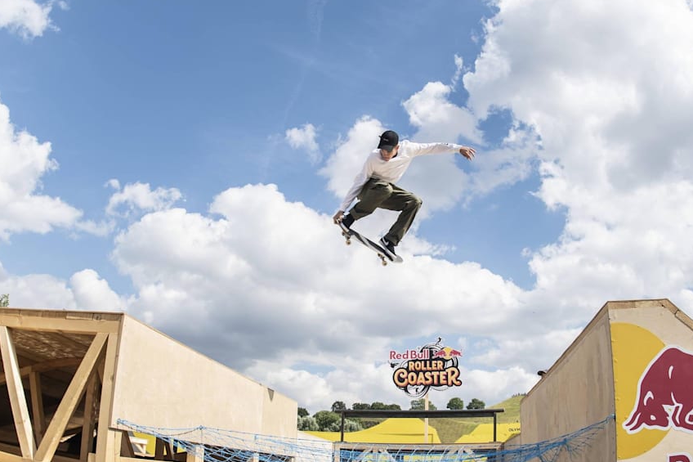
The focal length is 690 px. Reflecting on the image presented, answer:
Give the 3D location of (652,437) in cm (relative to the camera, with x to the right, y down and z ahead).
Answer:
(575, 391, 1339)

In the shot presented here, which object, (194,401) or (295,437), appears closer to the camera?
(194,401)

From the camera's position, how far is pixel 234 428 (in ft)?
84.3

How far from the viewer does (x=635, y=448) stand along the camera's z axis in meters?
13.3

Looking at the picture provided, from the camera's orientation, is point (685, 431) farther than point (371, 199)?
Yes

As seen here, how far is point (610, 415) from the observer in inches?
543

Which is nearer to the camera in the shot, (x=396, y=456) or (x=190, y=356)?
(x=190, y=356)

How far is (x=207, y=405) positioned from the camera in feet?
74.7

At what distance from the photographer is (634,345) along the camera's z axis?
45.5 ft

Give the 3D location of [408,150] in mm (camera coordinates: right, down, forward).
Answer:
(835, -1111, 9743)

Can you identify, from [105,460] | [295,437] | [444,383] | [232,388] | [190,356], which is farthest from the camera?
[444,383]

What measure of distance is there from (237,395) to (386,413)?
16123mm

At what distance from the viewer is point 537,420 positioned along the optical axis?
77.3 feet

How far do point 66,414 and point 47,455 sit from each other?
3.68 feet

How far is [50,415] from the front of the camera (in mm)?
28510

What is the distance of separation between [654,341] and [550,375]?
7.42m

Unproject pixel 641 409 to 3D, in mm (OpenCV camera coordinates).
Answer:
(5570, 3408, 13488)

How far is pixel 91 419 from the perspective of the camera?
19.1m

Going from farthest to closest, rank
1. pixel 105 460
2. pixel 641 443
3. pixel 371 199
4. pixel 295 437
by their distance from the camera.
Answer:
pixel 295 437
pixel 105 460
pixel 641 443
pixel 371 199

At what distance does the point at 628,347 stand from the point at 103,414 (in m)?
11.9

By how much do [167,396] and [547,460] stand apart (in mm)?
11067

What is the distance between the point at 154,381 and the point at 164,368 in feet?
2.59

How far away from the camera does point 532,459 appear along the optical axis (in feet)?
73.4
